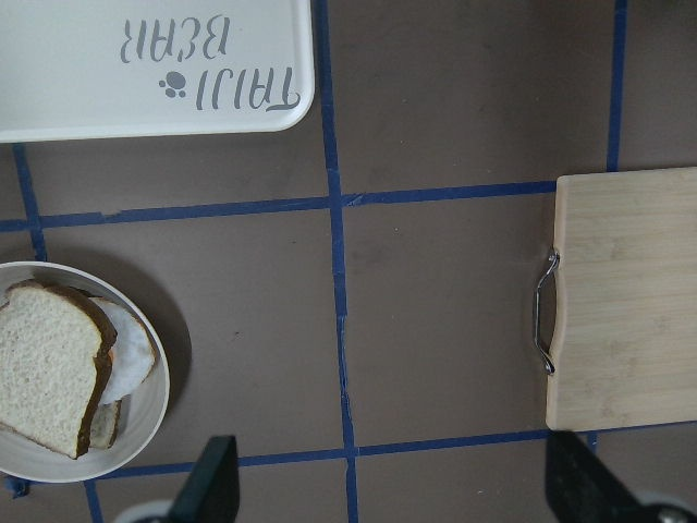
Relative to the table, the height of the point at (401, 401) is 0 in.
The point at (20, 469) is 1 in above the table.
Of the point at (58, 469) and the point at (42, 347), the point at (58, 469) is lower.
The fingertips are 11 in off the table.
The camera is 16 in above the table.
